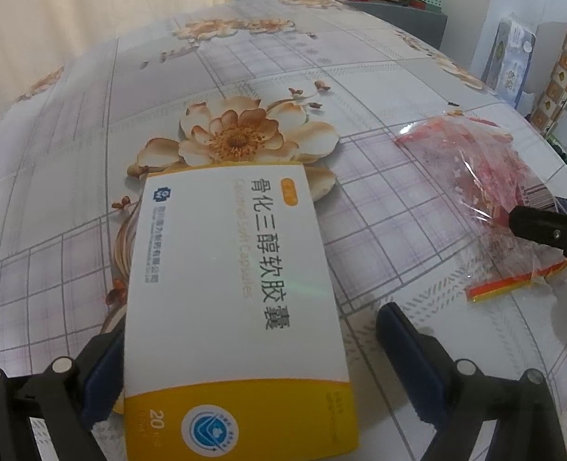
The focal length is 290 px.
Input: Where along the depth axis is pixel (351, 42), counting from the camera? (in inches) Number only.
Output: 11.2
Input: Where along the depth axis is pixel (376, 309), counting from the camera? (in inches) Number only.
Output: 4.8
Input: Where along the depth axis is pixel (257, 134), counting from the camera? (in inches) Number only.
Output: 7.1
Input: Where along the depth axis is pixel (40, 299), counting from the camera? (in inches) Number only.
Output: 4.4
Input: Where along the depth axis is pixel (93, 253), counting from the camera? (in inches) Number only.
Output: 5.1
